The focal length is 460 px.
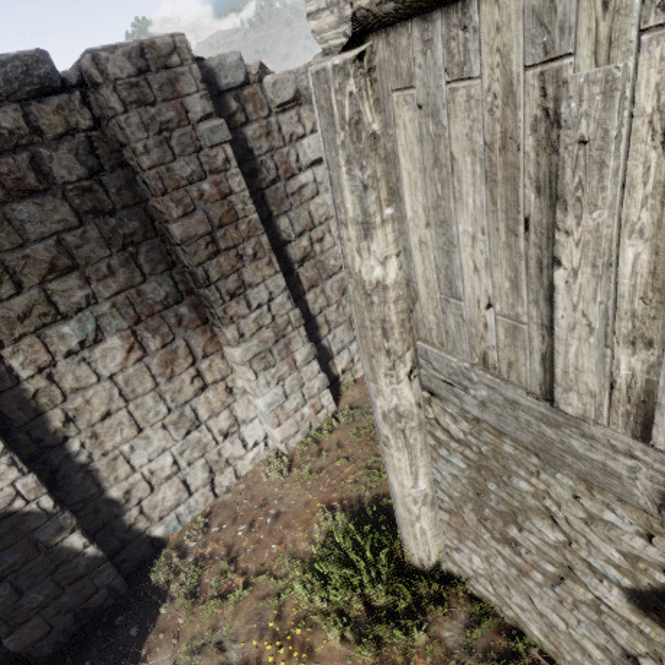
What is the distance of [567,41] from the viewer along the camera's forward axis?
182cm

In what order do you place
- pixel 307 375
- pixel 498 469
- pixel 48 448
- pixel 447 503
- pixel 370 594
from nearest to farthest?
1. pixel 498 469
2. pixel 447 503
3. pixel 370 594
4. pixel 48 448
5. pixel 307 375

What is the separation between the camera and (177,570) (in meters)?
6.45

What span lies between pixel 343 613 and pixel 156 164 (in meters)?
5.80

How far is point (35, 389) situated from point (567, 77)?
6.19 meters

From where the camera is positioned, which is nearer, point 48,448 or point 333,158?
point 333,158

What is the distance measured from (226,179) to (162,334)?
7.77 ft

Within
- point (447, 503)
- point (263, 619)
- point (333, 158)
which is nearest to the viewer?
point (333, 158)

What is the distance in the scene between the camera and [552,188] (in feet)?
6.96

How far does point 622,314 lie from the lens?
2046 mm

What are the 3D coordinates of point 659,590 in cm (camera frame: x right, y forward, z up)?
(180, 250, -142)

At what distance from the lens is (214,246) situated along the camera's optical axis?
6566 millimetres

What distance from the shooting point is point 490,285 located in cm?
270

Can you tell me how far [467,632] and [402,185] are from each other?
4092 millimetres

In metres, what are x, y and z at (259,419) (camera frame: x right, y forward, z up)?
(-1.26, 7.96, -1.52)

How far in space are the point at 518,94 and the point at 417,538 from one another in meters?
4.12

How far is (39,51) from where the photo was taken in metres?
5.24

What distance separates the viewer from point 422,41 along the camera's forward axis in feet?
7.94

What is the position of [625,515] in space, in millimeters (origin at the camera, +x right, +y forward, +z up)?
(1587, 2479, -994)

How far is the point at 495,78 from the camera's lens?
2142 mm

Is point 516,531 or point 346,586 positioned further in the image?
point 346,586

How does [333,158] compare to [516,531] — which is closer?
[333,158]

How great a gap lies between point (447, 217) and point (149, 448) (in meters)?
5.69
